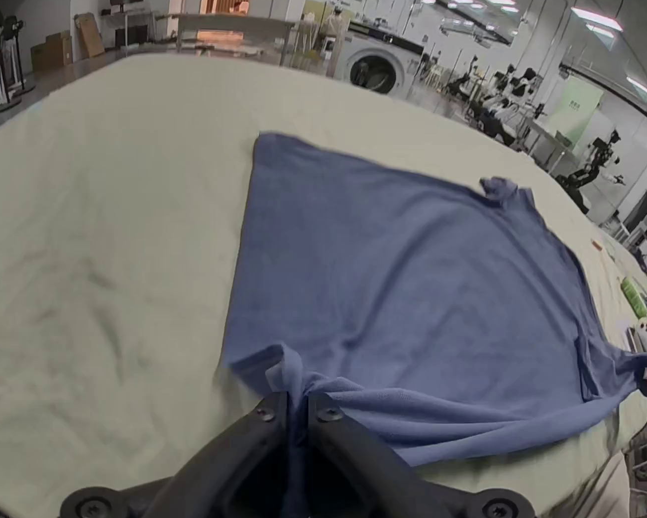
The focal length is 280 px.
Question: I'd like to know which is nearer the camera: the spot at pixel x=396, y=414 or the spot at pixel x=247, y=169.
Answer: spot at pixel x=396, y=414

Question: whats closer to the camera the spot at pixel x=407, y=152 or the spot at pixel x=213, y=187
Answer: spot at pixel x=213, y=187

Question: Is the spot at pixel x=324, y=28 further back in the scene than the spot at pixel x=265, y=271? Answer yes or no.
Answer: Yes.

Question: So how far away from us is the spot at pixel x=61, y=359 in this picture, in cm? Round it.
Answer: 13

Question: I need the actual distance from the spot at pixel x=324, y=28 to the spot at pixel x=265, y=271, not the on-screen one. Report lengths in cm. Round it.
Answer: 701

Question: What's the length of the vector from the spot at pixel x=61, y=359 to the spot at pixel x=247, y=169, in cm? Round it.
Answer: 29

